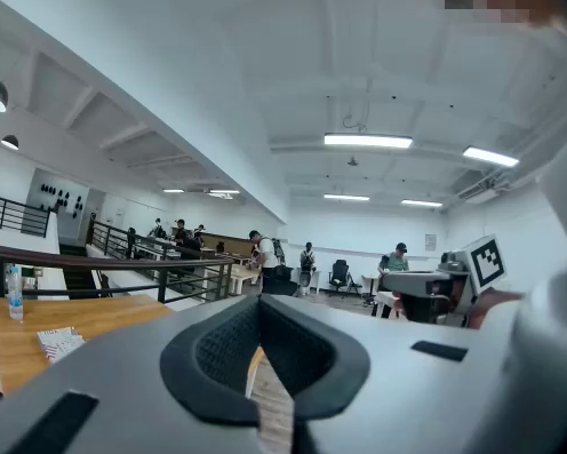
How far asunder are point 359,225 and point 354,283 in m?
2.004

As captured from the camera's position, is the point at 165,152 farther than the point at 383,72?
Yes

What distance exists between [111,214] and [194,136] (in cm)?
646.9

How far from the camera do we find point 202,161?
1.788 metres

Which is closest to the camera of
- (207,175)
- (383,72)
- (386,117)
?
(383,72)

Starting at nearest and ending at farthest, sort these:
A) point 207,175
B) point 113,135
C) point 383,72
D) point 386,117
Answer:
point 383,72
point 386,117
point 113,135
point 207,175

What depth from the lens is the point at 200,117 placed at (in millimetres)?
1483

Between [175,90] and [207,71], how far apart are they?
630 mm

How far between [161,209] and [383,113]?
7787 mm

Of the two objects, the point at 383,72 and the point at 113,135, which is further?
the point at 113,135

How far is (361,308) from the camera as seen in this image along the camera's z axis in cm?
431.7

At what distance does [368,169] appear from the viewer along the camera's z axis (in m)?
4.291

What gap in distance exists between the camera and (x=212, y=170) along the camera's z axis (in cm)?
205.5

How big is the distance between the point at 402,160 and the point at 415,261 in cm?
384.2

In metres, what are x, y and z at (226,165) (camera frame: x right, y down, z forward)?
(-0.740, -0.822, 2.115)

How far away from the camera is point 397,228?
583.2cm

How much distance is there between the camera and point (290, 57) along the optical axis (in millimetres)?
1712

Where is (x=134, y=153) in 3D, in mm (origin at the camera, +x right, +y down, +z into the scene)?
(-4865, -2391, 4130)

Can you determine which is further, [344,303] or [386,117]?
[344,303]

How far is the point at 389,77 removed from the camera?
1.785m

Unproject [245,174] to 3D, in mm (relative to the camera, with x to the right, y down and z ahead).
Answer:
(-615, -862, 2683)

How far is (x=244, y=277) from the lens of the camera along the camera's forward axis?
9.324 ft

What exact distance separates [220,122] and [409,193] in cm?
611.4
